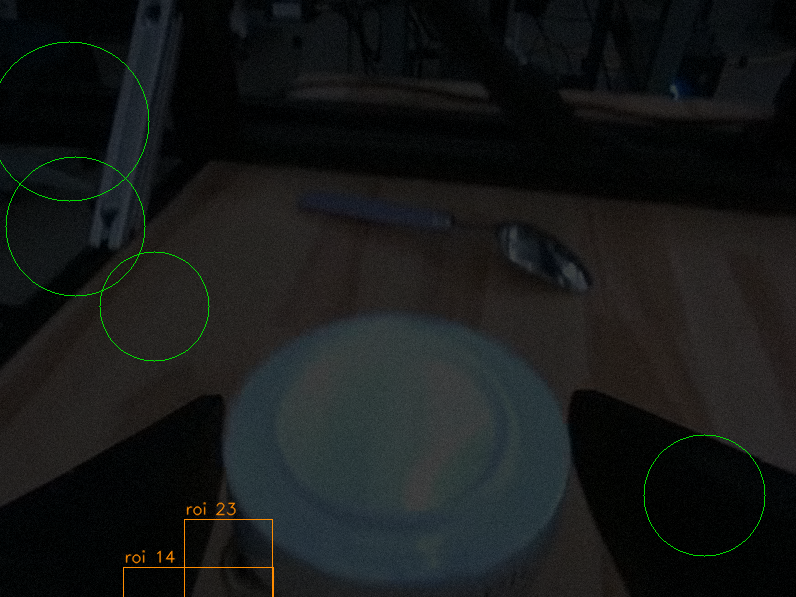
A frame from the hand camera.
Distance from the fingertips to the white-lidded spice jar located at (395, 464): 0.034 metres.
